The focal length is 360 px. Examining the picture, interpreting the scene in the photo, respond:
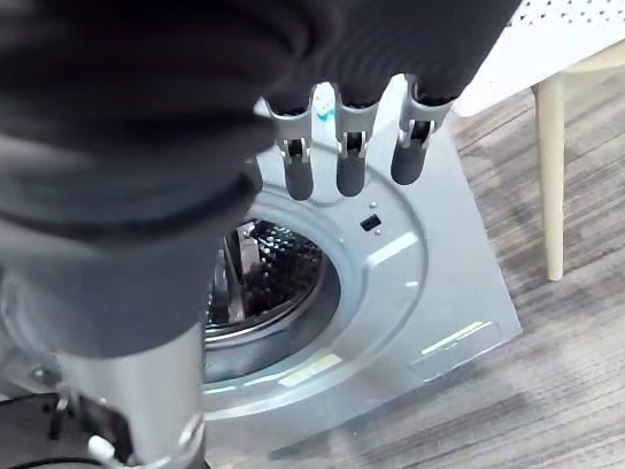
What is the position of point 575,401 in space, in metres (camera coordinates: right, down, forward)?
(0.355, 0.227, 0.506)

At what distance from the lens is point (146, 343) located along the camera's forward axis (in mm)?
69

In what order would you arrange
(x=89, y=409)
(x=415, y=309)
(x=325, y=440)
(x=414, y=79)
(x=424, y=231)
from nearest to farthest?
1. (x=89, y=409)
2. (x=414, y=79)
3. (x=424, y=231)
4. (x=415, y=309)
5. (x=325, y=440)

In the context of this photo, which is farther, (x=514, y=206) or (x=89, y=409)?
(x=514, y=206)

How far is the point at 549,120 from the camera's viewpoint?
0.43 m

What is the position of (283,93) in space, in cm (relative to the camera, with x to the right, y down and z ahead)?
(-0.9, -4.1, 10.7)

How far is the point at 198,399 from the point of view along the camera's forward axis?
86mm

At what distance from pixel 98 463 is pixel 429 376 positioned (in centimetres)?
50.6

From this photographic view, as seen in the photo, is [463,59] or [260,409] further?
[260,409]

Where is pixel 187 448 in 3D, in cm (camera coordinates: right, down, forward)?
(-3.2, 5.4, 8.8)

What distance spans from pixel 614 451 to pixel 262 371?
17.80 inches

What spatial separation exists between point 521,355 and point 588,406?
0.317 feet

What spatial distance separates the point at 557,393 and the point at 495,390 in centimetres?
7.6

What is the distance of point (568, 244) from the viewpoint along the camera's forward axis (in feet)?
2.05

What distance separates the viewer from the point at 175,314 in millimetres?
69

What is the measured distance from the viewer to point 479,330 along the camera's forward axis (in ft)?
1.67

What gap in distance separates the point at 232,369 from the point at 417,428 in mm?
315

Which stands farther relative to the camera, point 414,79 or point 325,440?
point 325,440

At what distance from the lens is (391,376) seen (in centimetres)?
54.0

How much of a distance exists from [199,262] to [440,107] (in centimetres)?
9.0

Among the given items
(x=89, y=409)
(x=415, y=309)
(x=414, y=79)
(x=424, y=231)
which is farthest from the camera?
(x=415, y=309)

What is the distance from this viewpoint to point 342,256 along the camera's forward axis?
36.0cm

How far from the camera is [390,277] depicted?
38.8 cm
